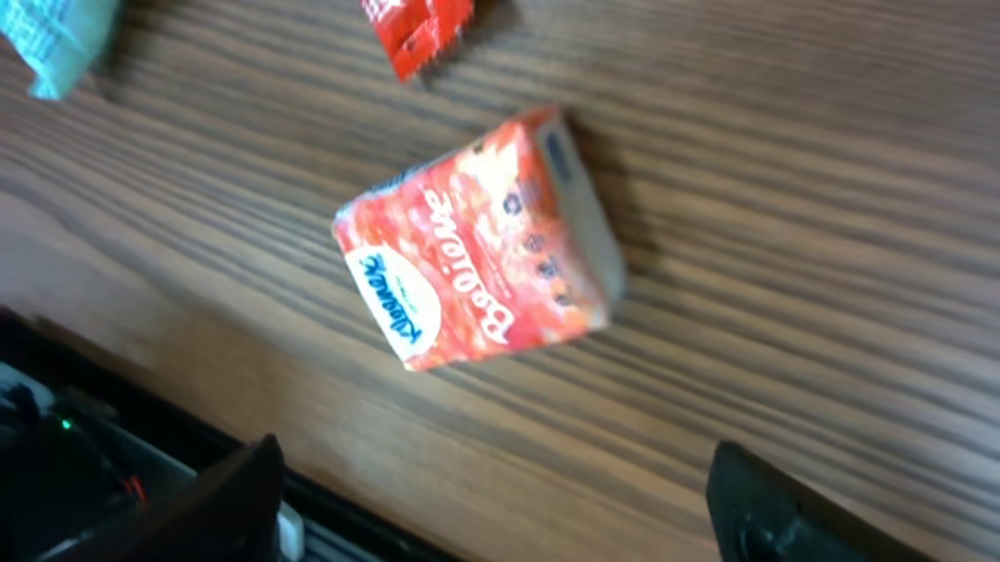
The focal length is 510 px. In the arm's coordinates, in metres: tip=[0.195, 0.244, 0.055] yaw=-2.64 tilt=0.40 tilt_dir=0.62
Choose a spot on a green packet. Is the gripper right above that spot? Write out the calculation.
Green packet: pixel (57, 30)
Spot straight below the gripper: (556, 354)
Gap right in the image ≈ -0.176 m
Gap up in the image ≈ 0.070 m
Image right, in the arm's axes = (cos(yaw), sin(yaw)) = (cos(-2.64), sin(-2.64)) = (-0.877, -0.481)
Image up, in the arm's axes = (-sin(yaw), cos(yaw)) = (0.481, -0.877)
Move = gap right * image right + gap up * image up = -0.176 * (-0.877, -0.481) + 0.070 * (0.481, -0.877) = (0.188, 0.023) m
Target = tip + move = (0.195, 0.244) + (0.188, 0.023) = (0.383, 0.267) m
Length of the move = sqrt(0.188^2 + 0.023^2) = 0.189 m
Lined up (within 0.02 m)? 0.189 >= 0.02, so no
